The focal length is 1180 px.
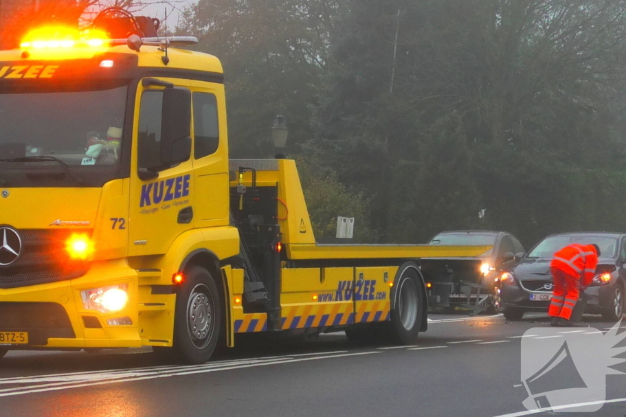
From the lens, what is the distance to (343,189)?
38.4 meters

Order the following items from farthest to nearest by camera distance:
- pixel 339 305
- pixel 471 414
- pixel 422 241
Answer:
pixel 422 241 > pixel 339 305 > pixel 471 414

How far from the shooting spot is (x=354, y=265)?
48.5 ft

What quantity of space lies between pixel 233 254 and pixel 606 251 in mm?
11329

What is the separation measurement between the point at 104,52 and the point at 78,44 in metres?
0.43

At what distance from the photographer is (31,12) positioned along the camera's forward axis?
19811 mm

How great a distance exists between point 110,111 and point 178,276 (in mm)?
1694

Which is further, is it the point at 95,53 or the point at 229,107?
the point at 229,107

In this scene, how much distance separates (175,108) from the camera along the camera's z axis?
11.1 m

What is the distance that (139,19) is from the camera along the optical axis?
1276 centimetres

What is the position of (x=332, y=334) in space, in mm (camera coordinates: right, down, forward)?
(302, 1985, 18504)

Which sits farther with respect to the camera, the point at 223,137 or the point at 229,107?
the point at 229,107

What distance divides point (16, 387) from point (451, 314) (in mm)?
14390

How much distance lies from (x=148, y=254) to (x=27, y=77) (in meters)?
2.04

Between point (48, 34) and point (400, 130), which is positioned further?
point (400, 130)

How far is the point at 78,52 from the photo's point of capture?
36.9ft

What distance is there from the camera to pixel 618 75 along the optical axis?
4937 cm

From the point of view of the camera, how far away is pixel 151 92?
36.5ft

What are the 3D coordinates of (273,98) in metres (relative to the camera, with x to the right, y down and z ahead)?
(-2.07, -5.72, 61.32)

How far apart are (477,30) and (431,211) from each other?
9.22 metres

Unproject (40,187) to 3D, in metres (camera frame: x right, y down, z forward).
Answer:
(-2.47, -0.19, 10.75)

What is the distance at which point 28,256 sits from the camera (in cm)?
1080

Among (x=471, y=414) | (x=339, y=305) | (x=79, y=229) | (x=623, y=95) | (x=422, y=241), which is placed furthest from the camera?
(x=623, y=95)
